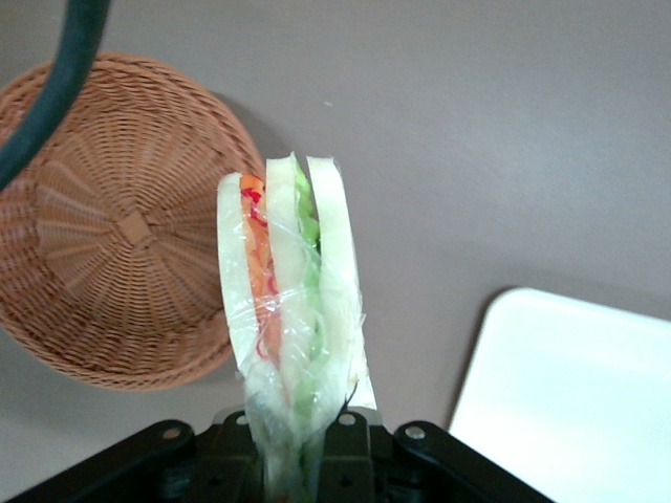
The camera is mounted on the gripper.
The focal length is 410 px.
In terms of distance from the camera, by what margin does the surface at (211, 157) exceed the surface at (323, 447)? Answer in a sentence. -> The front-to-back separation from the surface at (323, 447) back to the surface at (211, 157) is 0.266 m.
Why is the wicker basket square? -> The wicker basket isn't square; it is round.
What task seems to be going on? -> The gripper seems to be picking up or placing a wrapped sandwich, perhaps moving it to or from the basket.
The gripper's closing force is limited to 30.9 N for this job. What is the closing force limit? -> The closing force limit is 30.9 N.
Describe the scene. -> A black gripper at the bottom edge is at a sandwich in clear plastic wrap, with white bread and red, orange and green filling. A round brown wicker basket sits on the left and a white flat object with rounded corners is on the right, all on a plain grey surface. A dark teal curved bar crosses the upper left corner.
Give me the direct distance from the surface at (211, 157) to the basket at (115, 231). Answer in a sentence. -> The segment joining the surface at (211, 157) and the basket at (115, 231) has a length of 0.119 m.
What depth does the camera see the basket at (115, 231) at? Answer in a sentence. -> The distance from the camera to the basket at (115, 231) is 0.386 m.
